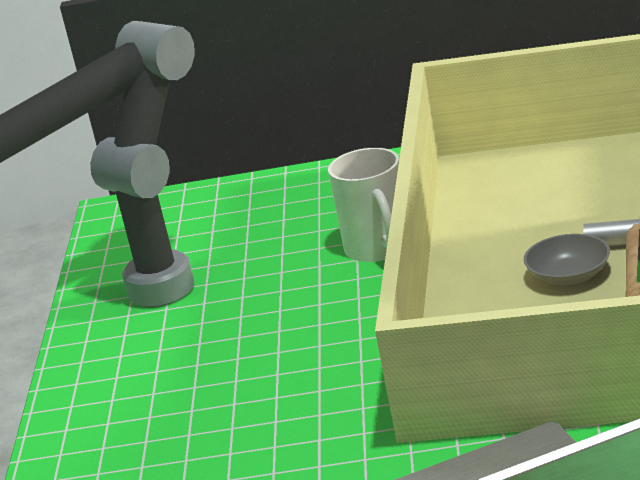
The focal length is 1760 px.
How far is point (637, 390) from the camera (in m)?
1.553
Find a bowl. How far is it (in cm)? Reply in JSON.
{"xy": [567, 258], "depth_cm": 183.0}
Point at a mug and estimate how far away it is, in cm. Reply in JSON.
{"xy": [364, 200], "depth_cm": 188.3}
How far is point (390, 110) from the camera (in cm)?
238.4
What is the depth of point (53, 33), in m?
4.059
